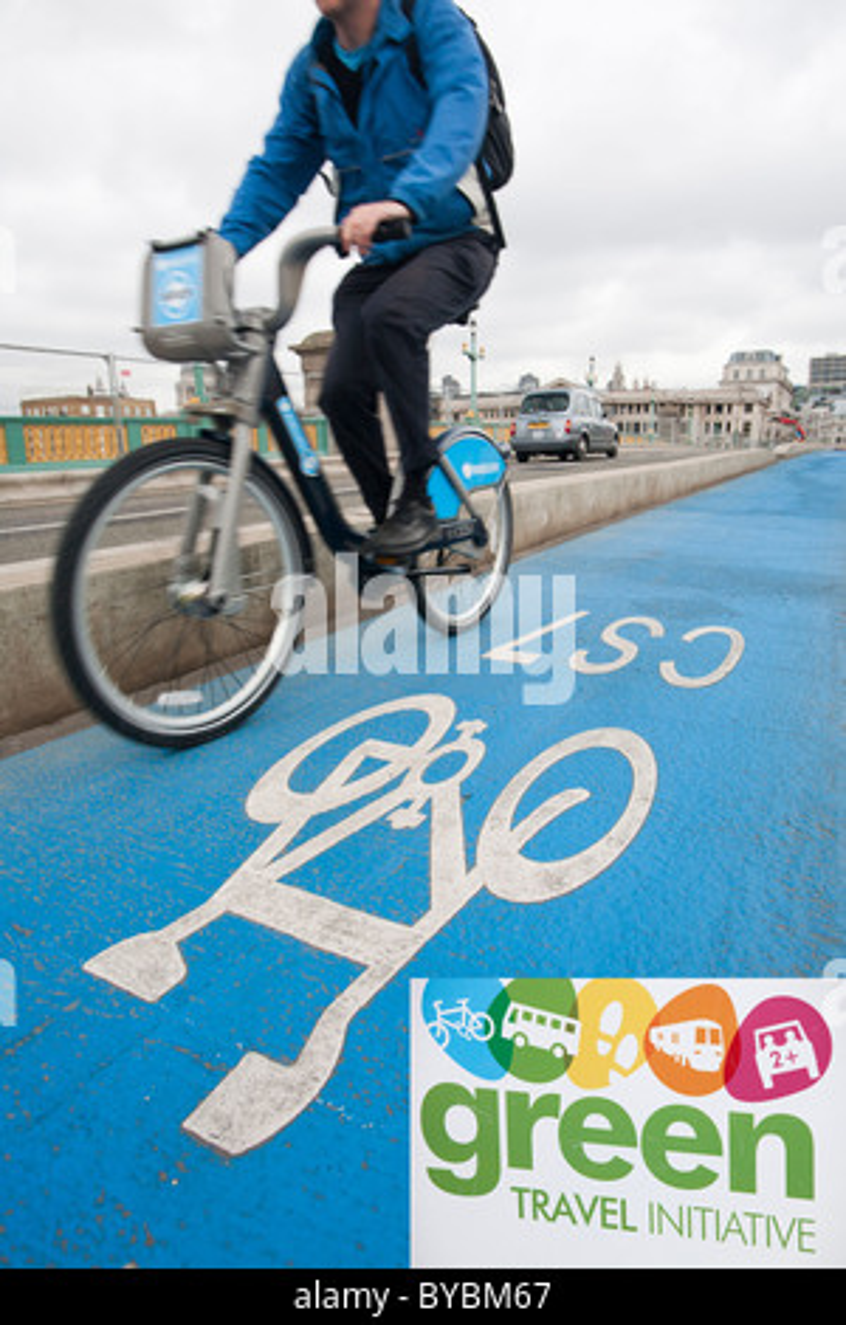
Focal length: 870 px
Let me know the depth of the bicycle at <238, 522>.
1.88 meters

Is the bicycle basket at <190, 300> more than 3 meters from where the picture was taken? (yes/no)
No

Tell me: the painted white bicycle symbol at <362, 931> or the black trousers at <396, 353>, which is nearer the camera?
The painted white bicycle symbol

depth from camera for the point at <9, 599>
1.89 meters

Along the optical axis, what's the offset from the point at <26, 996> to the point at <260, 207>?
0.94 meters

